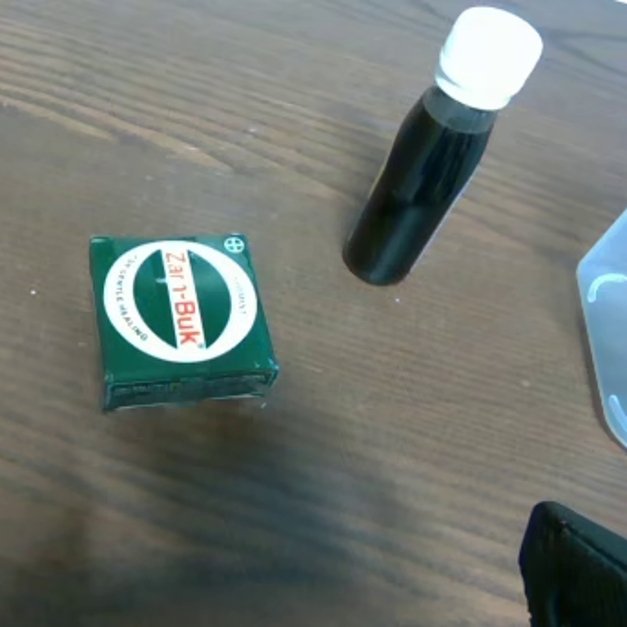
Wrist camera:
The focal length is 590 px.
hand-cam up/down offset from the gripper axis to the white cap at (493,46): up by 0.071 m
the small green box at (185,343) separation from fingertips: 0.116 m
the white cap at (493,46) depth along approach from the jaw tips: 0.145 m
the white cap at (493,46) lateral side vs the fingertips: right
